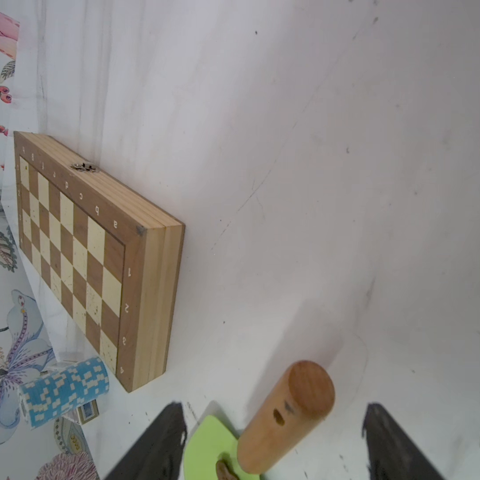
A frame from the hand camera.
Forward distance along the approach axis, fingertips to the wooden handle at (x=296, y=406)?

1.4 centimetres

